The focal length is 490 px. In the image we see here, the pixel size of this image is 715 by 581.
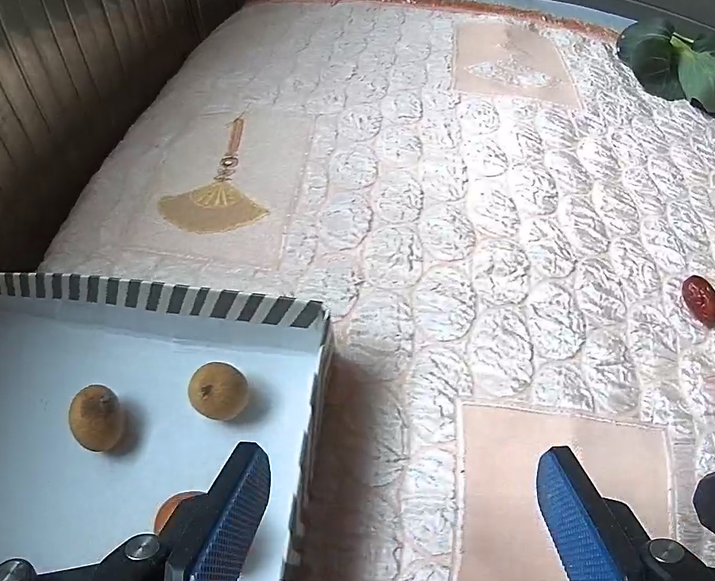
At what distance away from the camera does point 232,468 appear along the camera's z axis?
0.333 ft

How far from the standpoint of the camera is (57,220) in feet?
1.100

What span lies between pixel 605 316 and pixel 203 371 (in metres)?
0.190

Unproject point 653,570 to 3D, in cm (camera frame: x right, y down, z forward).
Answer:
(4.9, 4.6, 6.0)

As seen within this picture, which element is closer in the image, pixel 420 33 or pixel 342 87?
pixel 342 87

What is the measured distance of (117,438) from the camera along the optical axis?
184 millimetres

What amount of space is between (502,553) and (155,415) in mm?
158

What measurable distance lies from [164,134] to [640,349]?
0.336m

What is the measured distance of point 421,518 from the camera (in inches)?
6.73

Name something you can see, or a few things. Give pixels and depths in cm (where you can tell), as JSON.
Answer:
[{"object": "tray", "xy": [15, 312], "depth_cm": 23.1}, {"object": "orange", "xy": [168, 508]}, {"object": "bed", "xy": [409, 201], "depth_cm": 26.8}]

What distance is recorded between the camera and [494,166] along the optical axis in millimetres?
280

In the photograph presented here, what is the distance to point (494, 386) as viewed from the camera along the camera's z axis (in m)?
0.202

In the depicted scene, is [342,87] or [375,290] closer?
[375,290]

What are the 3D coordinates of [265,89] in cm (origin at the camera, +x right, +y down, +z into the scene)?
(-7.2, -15.6, 34.8)

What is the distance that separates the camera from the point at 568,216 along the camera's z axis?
259 millimetres

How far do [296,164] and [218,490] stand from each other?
23.4 centimetres

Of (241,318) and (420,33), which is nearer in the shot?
(241,318)

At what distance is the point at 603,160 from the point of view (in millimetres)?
288
